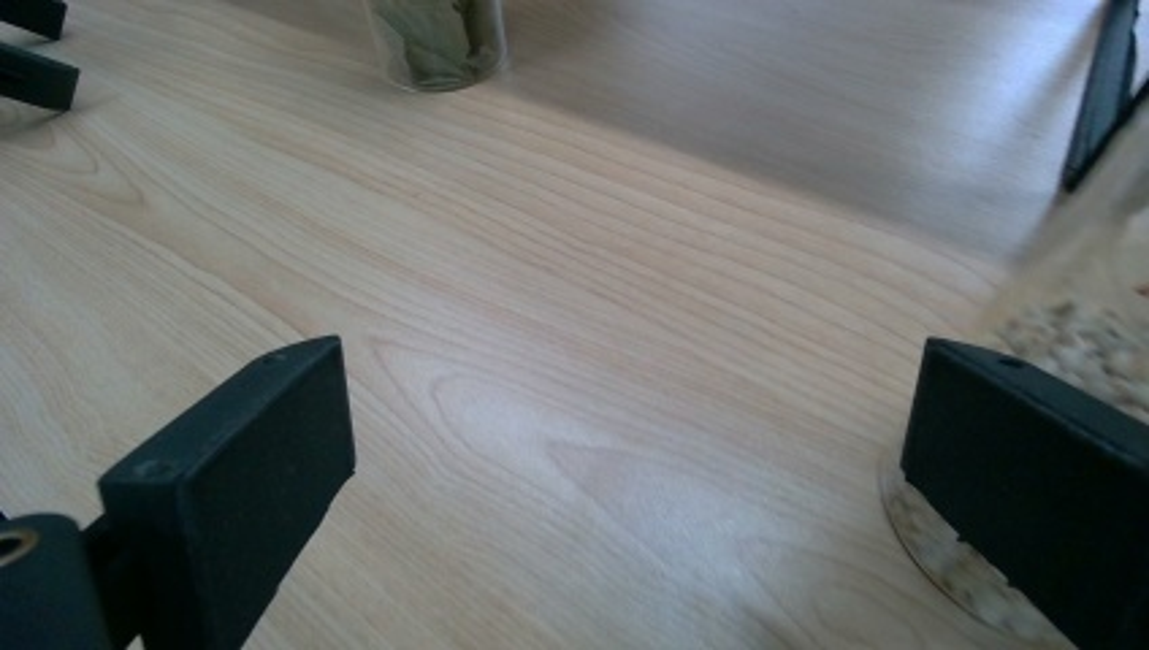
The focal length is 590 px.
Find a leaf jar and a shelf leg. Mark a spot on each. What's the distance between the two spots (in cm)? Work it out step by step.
Leaf jar: at (437, 41), depth ≈ 27.0 cm
Shelf leg: at (1104, 93), depth ≈ 25.4 cm
Offset in the image plane ≈ 29.4 cm
Depth offset = 27.0 - 25.4 = 1.6 cm
Distance = √(offset in the image plane² + depth offset²) = √(29.4² + 1.6²) = 29.4 cm
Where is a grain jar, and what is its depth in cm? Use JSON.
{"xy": [1071, 326], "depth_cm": 12.1}
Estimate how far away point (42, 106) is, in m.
0.285
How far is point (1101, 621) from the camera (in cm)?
6.2
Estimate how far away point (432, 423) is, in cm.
17.5
